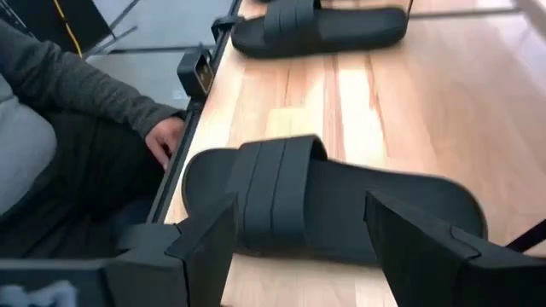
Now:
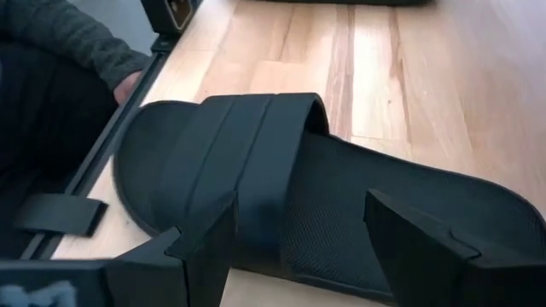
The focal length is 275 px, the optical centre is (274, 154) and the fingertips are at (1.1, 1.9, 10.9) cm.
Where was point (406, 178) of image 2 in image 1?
[385, 181]
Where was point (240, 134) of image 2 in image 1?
[270, 167]
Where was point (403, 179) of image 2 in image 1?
[383, 182]
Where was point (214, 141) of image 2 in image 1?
[254, 175]
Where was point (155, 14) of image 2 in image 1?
[189, 84]
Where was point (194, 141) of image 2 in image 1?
[241, 176]
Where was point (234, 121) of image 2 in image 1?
[263, 160]
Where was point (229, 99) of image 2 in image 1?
[257, 144]
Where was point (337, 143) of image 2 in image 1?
[335, 164]
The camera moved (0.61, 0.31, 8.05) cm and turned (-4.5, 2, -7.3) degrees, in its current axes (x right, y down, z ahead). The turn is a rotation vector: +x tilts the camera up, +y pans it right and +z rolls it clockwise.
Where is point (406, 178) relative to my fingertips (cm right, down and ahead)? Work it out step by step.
Same point in image 1: (385, 181)
Lens distortion: small
With the camera's turn undone = (385, 181) rotated by (4.5, -2, 7.3) degrees = (370, 172)
Shift in x = 370 − 406 = -36 px
Pixels from centre = 370 − 274 = 96 px
Depth = (focal length × move right − pixels from centre × move ahead) ÷ shift = (275 × 0.61 − 96 × 8.05) ÷ (-36) = (167.75 − 772.8) ÷ (-36) = -605.05 ÷ (-36) = 16.8 cm
Right of the camera = (x − centre x) × depth ÷ focal length = (406 − 274) × 16.8 ÷ 275 = 8.1 cm
Down from the camera = (y − centre y) × depth ÷ focal length = (178 − 154) × 16.8 ÷ 275 = 1.5 cm
Offset = (right, down, depth) − fingertips = (8.1, 1.5, 16.8) − (1.1, 1.9, 10.9) = (7.0, -0.4, 5.9) cm
Between the fingers? no
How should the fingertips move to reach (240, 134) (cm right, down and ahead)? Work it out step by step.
Same point in image 1: (270, 167)
Lens distortion: small
With the camera's turn undone = (270, 167) rotated by (4.5, -2, 7.3) degrees = (260, 144)
Shift in x = 260 − 240 = 20 px
Pixels from centre = 260 − 274 = -14 px
Depth = (focal length × move right − pixels from centre × move ahead) ÷ shift = (275 × 0.61 − (-14) × 8.05) ÷ 20 = (167.75 − (-112.7)) ÷ 20 = 280.45 ÷ 20 = 14.0 cm
Right of the camera = (x − centre x) × depth ÷ focal length = (240 − 274) × 14.0 ÷ 275 = -1.7 cm
Down from the camera = (y − centre y) × depth ÷ focal length = (134 − 154) × 14.0 ÷ 275 = -1.0 cm
Offset = (right, down, depth) − fingertips = (-1.7, -1.0, 14.0) − (1.1, 1.9, 10.9) = (-2.8, -2.9, 3.1) cm
Between the fingers? no
